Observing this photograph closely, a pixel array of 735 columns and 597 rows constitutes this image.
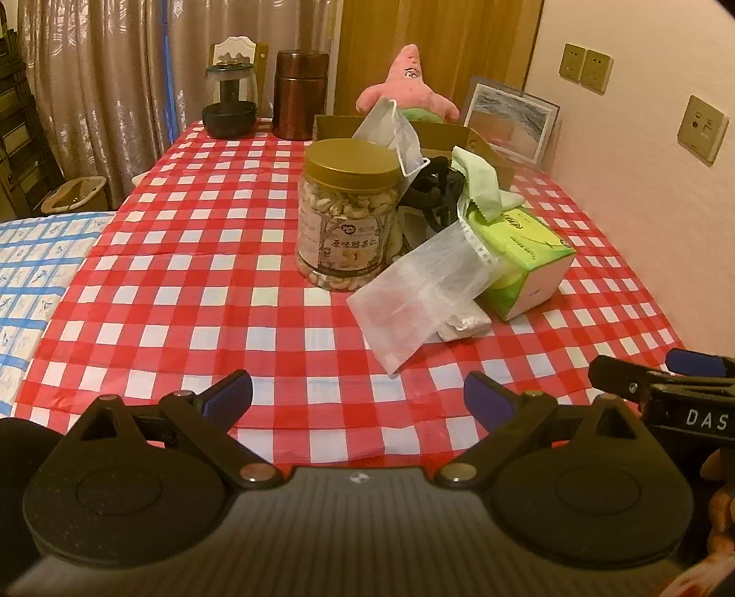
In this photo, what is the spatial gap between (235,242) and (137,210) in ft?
0.646

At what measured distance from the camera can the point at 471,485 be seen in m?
0.054

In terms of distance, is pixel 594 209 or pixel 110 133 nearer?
pixel 594 209

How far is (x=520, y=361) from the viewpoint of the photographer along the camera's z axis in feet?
1.025

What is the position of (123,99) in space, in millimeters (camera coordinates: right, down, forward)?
(-1232, -999, 1263)

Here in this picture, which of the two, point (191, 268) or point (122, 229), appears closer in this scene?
point (191, 268)

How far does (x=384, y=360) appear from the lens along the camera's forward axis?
0.297m

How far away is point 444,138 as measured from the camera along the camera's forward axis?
0.673 meters

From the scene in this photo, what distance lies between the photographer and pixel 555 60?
58.9 centimetres

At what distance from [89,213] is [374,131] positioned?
42.03 inches

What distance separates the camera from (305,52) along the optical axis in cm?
57.1

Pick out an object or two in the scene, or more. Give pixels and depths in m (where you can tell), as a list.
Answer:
- open cardboard box (441, 136): 0.669 m
- pale green cloth (478, 184): 0.324 m
- brown canister (301, 94): 0.605 m
- white mesh bag (414, 294)
- face mask (395, 129): 0.307 m
- green tissue box (524, 262): 0.297 m

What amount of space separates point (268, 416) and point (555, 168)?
0.782 meters

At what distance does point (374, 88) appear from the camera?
64.8cm

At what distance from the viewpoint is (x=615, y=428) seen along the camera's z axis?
6.6 cm

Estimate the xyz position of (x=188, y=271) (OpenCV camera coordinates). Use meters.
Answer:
(-0.197, -0.023, 0.360)

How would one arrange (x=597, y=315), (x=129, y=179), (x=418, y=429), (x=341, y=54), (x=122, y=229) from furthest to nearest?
(x=129, y=179), (x=341, y=54), (x=122, y=229), (x=597, y=315), (x=418, y=429)

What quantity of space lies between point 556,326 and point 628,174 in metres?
0.381
